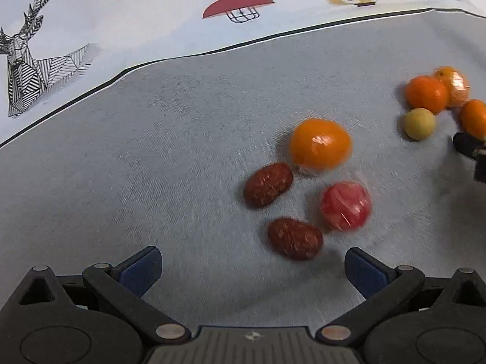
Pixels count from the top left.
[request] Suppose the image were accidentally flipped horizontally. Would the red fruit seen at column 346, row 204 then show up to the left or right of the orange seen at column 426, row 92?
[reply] right
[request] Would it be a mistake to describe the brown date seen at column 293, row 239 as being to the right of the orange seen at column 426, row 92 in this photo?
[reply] yes
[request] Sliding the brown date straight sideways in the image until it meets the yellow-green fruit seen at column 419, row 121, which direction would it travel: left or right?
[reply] right
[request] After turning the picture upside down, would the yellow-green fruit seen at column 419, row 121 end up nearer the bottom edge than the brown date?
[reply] yes
